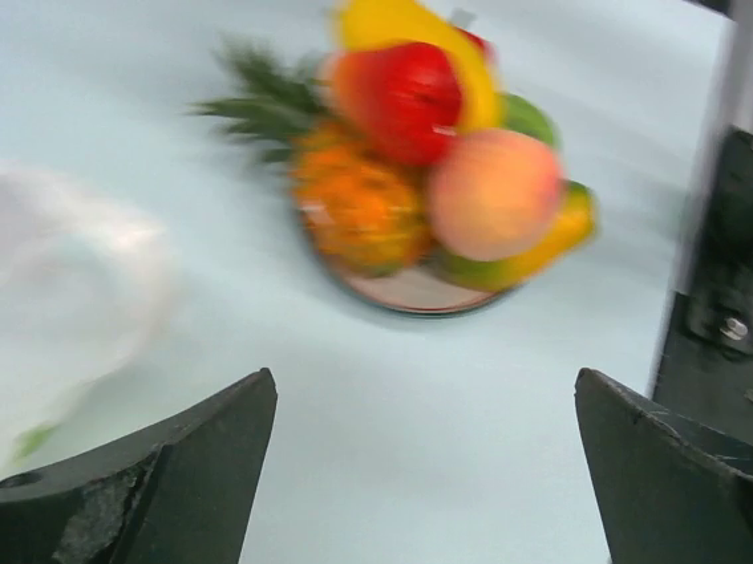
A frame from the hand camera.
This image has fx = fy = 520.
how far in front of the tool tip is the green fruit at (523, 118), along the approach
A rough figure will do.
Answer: ~25cm
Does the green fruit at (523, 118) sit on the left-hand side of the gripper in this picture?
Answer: No
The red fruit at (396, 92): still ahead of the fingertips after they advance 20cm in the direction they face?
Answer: No
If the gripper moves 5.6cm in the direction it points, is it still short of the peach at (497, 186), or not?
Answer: Yes
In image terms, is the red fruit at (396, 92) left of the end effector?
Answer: Yes
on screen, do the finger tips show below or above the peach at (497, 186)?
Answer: Below
